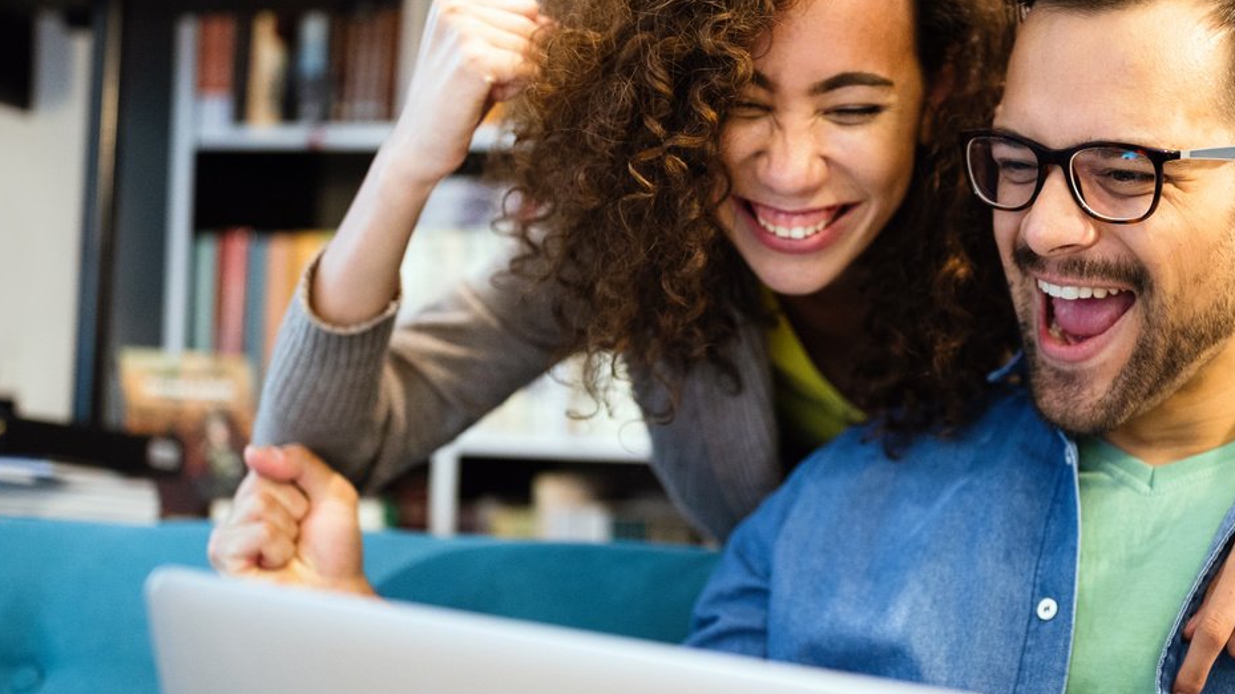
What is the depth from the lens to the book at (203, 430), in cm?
239.8
